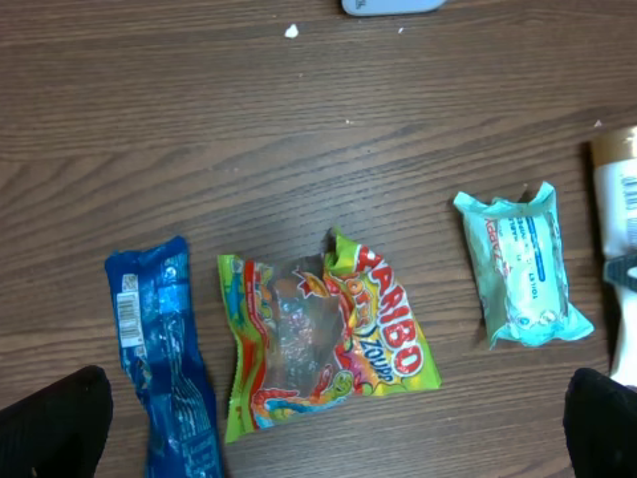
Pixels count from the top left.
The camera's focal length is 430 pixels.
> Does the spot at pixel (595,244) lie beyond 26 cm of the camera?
yes
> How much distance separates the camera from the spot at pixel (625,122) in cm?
36.4
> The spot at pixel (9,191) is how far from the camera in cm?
31.9
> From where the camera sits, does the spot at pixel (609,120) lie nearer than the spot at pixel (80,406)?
no
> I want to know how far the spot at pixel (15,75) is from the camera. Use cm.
32.5
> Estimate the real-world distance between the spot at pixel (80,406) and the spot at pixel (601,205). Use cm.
36.9
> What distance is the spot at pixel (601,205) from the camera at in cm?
33.0
